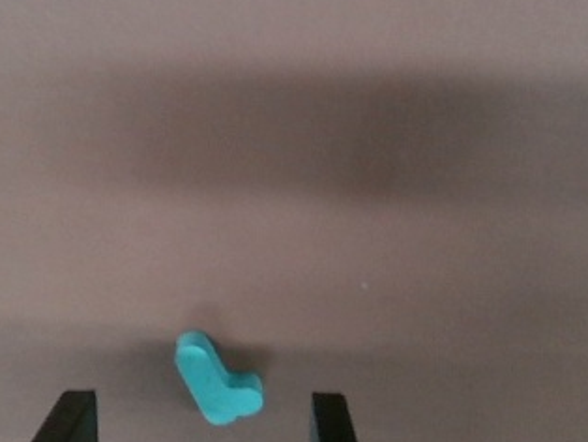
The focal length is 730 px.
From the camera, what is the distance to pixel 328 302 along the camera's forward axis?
0.644ft

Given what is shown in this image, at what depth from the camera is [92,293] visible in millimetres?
191

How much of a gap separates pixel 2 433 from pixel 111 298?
0.053 metres

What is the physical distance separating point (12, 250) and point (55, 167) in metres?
0.026

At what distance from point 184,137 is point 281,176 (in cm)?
2.6

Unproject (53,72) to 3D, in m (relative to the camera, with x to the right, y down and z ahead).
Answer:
(-0.058, -0.036, 0.171)

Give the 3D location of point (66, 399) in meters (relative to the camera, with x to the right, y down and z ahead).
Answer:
(-0.048, 0.037, 0.152)

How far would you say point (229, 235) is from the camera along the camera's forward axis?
0.188 meters

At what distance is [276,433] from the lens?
20.9 centimetres

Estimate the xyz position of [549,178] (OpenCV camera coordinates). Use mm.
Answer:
(65, -11, 188)

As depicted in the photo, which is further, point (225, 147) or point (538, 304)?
point (538, 304)

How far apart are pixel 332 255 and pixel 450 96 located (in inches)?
1.99

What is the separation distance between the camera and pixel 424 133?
0.596 ft

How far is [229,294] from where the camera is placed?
0.194 meters

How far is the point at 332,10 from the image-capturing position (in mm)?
170

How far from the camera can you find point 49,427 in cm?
14.0

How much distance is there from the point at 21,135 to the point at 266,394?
96 mm

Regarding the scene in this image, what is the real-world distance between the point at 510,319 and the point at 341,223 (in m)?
0.054

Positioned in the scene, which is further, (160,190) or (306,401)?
(306,401)

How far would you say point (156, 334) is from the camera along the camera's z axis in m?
0.196
